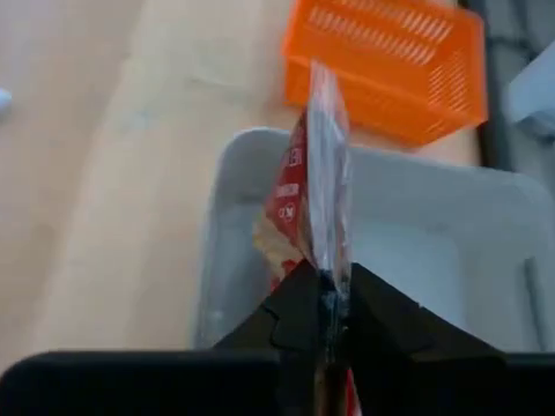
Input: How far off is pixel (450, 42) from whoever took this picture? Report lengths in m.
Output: 0.313
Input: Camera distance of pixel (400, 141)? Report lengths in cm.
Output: 31.2
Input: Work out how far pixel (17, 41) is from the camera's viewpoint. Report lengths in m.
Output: 0.275
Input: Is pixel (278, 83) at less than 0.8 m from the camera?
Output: yes
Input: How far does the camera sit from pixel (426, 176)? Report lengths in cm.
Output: 21.5
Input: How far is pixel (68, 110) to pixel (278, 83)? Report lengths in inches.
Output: 6.2
